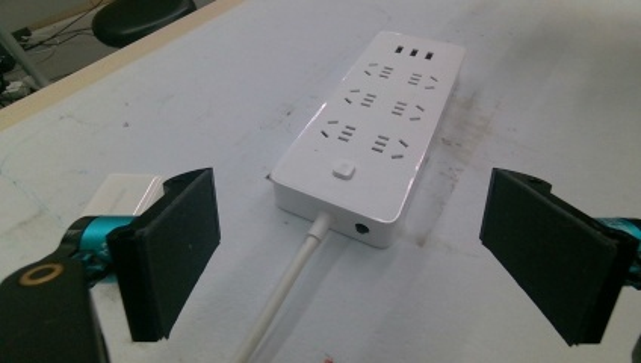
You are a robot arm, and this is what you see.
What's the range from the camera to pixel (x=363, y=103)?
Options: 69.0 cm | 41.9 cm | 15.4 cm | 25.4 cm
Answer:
25.4 cm
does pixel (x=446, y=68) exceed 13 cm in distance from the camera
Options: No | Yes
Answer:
Yes
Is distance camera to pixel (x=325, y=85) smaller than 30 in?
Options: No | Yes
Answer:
Yes
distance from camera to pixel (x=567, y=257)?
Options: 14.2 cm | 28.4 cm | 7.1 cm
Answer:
7.1 cm
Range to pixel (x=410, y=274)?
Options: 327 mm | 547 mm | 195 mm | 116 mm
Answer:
195 mm
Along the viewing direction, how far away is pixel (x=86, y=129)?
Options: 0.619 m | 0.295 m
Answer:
0.295 m
